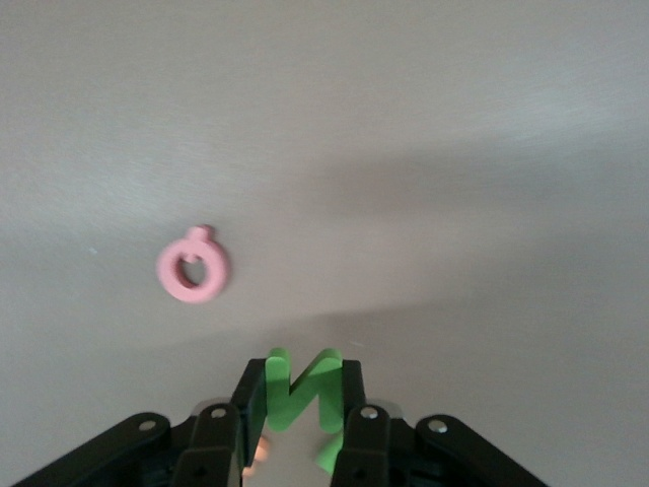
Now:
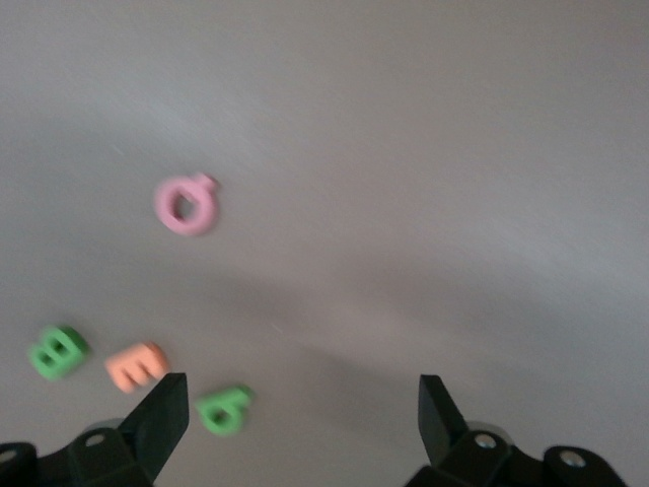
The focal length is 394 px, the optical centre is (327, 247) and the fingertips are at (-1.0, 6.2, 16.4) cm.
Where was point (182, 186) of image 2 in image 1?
[179, 251]
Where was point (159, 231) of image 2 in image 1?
[180, 310]
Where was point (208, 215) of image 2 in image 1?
[219, 266]
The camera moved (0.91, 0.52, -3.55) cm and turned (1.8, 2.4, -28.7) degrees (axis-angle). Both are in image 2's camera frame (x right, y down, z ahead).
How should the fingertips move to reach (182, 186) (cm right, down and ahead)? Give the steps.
Match in image 1: (179, 251)
Lens distortion: small
With the camera's turn undone = (179, 251) rotated by (-1.8, -2.4, 28.7) degrees = (174, 186)
Parallax in x = 174 - 182 = -8 px, too small to triangulate
Depth ≈ 23.0 cm
Right of the camera = (x - centre x) · depth / focal length = (182 - 327) · 23.0 / 394 = -8.5 cm
Down from the camera = (y - centre y) · depth / focal length = (186 - 247) · 23.0 / 394 = -3.6 cm
From the fingertips = (right, down, depth) - fingertips = (-8.5, -3.6, 23.0) - (-1.0, 6.2, 16.4) = (-7.5, -9.8, 6.6) cm
Between the fingers? no
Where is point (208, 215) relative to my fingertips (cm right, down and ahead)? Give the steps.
Match in image 1: (219, 266)
Lens distortion: small
With the camera's turn undone = (219, 266) rotated by (-1.8, -2.4, 28.7) degrees = (203, 219)
Parallax in x = 203 - 208 = -5 px, too small to triangulate
Depth ≈ 23.2 cm
Right of the camera = (x - centre x) · depth / focal length = (208 - 327) · 23.2 / 394 = -7.0 cm
Down from the camera = (y - centre y) · depth / focal length = (215 - 247) · 23.2 / 394 = -1.9 cm
From the fingertips = (right, down, depth) - fingertips = (-7.0, -1.9, 23.2) - (-1.0, 6.2, 16.4) = (-6.0, -8.1, 6.8) cm
Between the fingers? no
